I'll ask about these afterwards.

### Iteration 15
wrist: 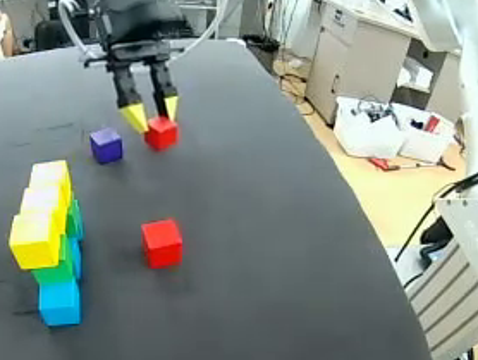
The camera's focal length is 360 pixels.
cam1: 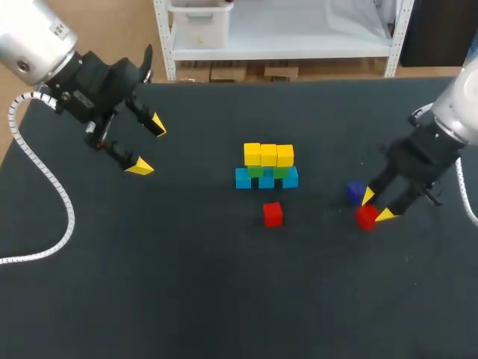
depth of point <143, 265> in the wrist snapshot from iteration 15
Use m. 0.32
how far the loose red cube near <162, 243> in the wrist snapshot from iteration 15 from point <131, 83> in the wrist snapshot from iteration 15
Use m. 0.21

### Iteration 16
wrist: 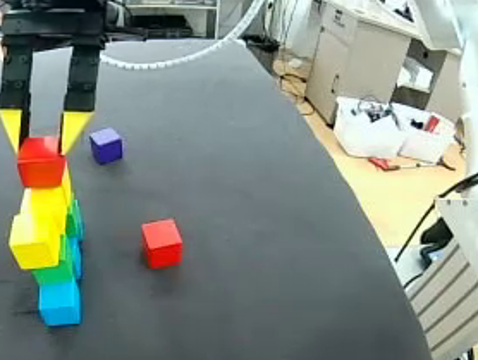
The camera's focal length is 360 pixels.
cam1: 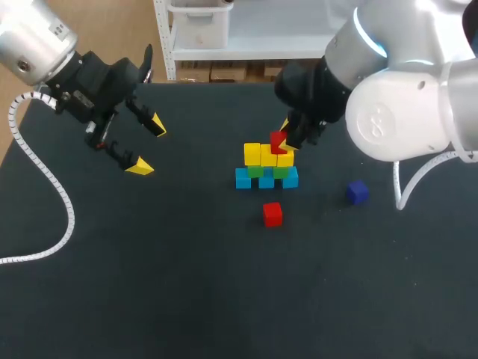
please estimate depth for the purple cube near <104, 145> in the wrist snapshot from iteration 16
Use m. 0.41
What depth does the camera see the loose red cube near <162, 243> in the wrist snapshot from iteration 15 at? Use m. 0.31
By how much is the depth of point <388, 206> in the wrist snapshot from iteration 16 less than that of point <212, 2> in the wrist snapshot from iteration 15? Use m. 0.87
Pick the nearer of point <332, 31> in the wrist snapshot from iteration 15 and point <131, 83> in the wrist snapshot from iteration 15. point <131, 83> in the wrist snapshot from iteration 15
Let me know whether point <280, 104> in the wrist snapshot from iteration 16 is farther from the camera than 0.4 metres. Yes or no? Yes
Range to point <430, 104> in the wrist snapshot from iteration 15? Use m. 2.24
